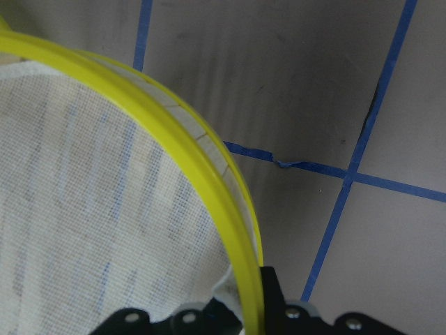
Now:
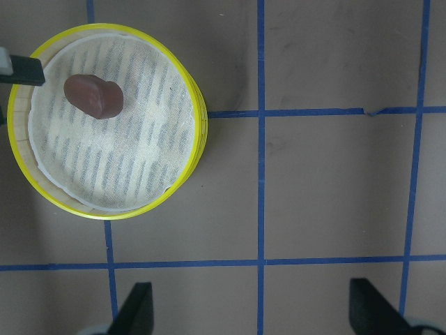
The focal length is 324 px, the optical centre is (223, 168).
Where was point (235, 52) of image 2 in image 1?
[104, 25]
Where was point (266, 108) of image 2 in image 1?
hidden
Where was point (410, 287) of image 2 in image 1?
out of view
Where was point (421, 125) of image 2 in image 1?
[347, 197]
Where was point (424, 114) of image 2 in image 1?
[354, 183]
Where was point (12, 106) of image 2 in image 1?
out of view
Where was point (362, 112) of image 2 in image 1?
[270, 159]
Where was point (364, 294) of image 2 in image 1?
on the gripper
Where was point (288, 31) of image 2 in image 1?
[187, 14]
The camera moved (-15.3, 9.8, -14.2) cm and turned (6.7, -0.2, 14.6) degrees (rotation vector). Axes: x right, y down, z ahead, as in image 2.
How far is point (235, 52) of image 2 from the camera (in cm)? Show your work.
Same point in image 1: (104, 25)
Lens distortion: small
Corrected for the turn = (104, 25) rotated by (-6.7, 0.2, -14.6) degrees = (83, 100)
Parallax in x = 83 - 235 = -152 px
Pixels from centre = 83 - 223 = -140 px
Depth = (focal length × move right - pixels from centre × move ahead) / parallax = (324 × (-15.3) - (-140) × (-14.2)) / (-152) = (-4957.2 - 1988) / (-152) = -6945.2 / (-152) = 45.7 cm
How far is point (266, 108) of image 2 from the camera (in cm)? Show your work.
Same point in image 1: hidden, so can't triangulate
Depth by eye ≈ 47.4 cm
